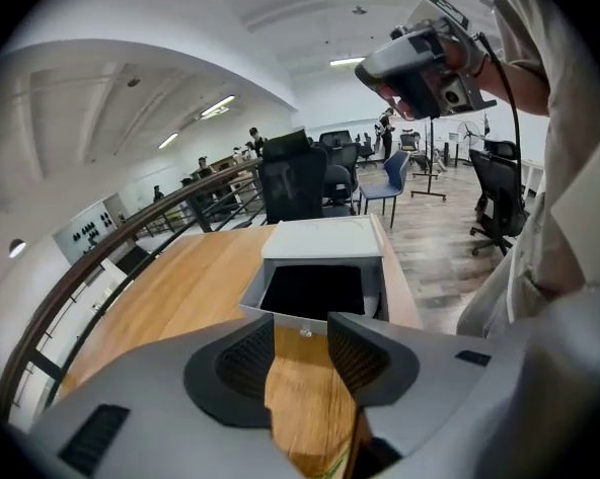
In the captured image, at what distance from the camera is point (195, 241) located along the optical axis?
25.16 inches

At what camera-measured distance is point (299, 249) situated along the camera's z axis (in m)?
0.294

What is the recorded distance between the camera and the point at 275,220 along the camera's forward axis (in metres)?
1.073

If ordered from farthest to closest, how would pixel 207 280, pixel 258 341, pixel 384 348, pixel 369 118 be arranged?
pixel 369 118, pixel 207 280, pixel 258 341, pixel 384 348

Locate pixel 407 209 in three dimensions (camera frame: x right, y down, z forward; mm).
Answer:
(1431, -404, 1755)

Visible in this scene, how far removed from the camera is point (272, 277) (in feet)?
1.012

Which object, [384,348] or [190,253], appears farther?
[190,253]

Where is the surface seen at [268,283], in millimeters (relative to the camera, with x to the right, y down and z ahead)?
(-65, 89, 303)

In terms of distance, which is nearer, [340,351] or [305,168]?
[340,351]

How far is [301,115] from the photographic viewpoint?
3830mm

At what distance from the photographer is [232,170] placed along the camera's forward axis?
134.2cm

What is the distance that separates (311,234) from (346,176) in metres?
1.076

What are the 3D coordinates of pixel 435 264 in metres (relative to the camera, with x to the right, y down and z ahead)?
(1.105, 0.210, 0.996)

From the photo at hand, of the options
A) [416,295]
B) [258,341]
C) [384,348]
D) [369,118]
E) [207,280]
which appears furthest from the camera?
[369,118]

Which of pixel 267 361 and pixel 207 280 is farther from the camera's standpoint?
pixel 207 280

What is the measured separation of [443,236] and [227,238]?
72.68 inches

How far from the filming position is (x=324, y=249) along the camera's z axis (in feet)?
0.912

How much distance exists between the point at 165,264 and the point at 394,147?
542.4cm

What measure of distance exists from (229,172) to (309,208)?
0.916m

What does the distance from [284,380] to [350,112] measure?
17.812 feet

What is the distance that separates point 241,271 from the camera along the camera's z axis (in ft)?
1.283

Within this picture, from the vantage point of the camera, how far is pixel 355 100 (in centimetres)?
336.2

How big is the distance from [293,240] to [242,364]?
26.3cm
